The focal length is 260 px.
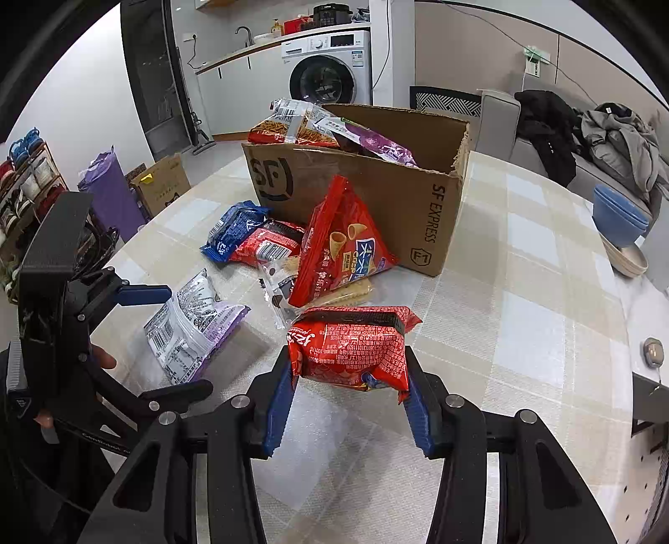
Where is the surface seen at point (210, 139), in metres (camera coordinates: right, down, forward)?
(-1.493, -1.638, 2.170)

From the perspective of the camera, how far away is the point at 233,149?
193.2 cm

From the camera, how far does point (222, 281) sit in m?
0.230

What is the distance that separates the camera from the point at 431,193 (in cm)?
15.7

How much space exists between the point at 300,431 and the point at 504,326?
0.578ft

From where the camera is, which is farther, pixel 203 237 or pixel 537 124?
pixel 537 124

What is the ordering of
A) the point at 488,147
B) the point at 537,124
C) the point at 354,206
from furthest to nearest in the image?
1. the point at 488,147
2. the point at 537,124
3. the point at 354,206

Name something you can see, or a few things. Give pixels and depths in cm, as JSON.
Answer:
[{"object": "purple bag", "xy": [381, 147], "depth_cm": 16.2}, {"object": "orange noodle-type pack", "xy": [292, 125], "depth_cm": 18.8}, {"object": "red snack bag", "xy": [355, 347], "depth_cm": 10.2}, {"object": "tabletop", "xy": [523, 293], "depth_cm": 20.2}]

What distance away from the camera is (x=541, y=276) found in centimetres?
21.4

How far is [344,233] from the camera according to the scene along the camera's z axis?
6.30 inches

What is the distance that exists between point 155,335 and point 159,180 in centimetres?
143.7

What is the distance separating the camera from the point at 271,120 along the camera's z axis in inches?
7.21

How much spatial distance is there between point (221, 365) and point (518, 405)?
0.739ft

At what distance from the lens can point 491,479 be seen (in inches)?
4.43

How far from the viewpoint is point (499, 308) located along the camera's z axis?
19.5 centimetres

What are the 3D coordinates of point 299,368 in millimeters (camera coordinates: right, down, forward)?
(-20, 34, 104)

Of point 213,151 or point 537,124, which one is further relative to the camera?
point 213,151

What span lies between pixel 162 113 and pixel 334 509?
3.772 metres
